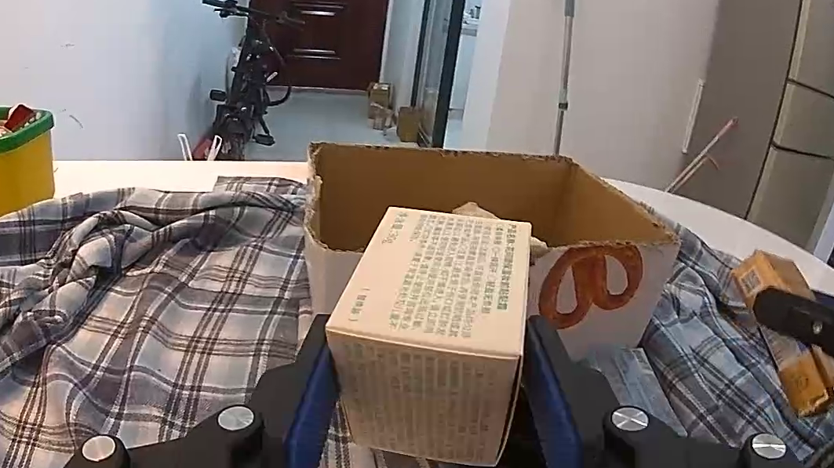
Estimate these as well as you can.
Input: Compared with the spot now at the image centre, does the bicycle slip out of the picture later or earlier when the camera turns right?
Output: earlier
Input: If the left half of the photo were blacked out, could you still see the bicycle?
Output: no
